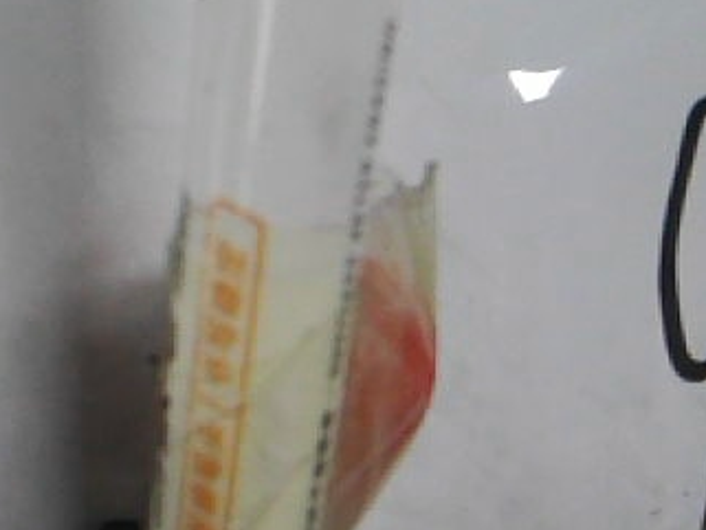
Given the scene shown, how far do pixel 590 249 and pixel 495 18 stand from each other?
36 mm

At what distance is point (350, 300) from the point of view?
0.08 meters

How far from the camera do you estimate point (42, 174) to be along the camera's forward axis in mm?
107

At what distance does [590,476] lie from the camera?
0.16m

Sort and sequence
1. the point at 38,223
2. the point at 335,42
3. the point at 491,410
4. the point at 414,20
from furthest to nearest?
1. the point at 491,410
2. the point at 414,20
3. the point at 38,223
4. the point at 335,42

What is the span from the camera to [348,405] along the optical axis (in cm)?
11.0

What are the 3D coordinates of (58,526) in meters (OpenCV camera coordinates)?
(-0.032, 0.029, 0.115)

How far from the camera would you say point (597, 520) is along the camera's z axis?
167 millimetres

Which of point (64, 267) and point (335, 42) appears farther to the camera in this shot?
point (64, 267)

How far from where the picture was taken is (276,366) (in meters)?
0.08

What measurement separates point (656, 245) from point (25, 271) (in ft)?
0.30

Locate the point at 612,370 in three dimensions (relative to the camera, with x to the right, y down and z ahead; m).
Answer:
(0.037, 0.015, 0.161)

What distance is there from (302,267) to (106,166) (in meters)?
0.04

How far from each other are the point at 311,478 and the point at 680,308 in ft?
0.32

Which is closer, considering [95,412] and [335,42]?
[335,42]

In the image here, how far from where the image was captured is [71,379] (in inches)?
4.43

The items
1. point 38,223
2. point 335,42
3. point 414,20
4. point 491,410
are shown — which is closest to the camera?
point 335,42

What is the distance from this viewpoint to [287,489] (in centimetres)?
8.4

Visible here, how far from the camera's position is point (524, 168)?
142 millimetres

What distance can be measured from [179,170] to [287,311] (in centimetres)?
4.2

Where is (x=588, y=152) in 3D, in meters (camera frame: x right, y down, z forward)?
(0.030, -0.015, 0.148)

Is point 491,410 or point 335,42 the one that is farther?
point 491,410

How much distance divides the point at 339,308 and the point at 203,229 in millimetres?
12
